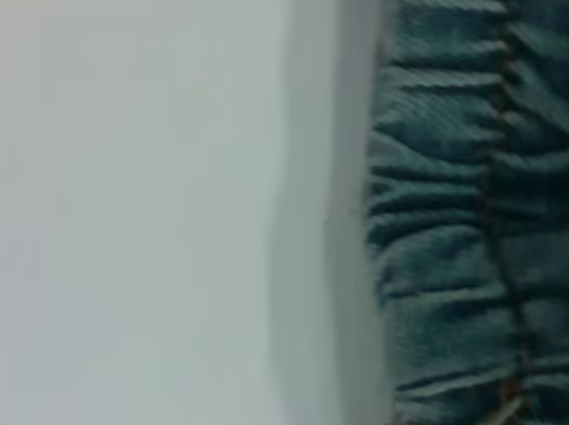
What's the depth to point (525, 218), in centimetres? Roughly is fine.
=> 19
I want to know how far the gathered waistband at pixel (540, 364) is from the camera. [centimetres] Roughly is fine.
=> 19
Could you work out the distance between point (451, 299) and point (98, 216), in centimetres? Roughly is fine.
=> 5
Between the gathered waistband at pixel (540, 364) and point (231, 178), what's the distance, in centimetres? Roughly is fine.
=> 5
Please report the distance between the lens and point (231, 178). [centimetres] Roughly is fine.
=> 18
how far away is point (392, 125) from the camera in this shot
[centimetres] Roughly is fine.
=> 19
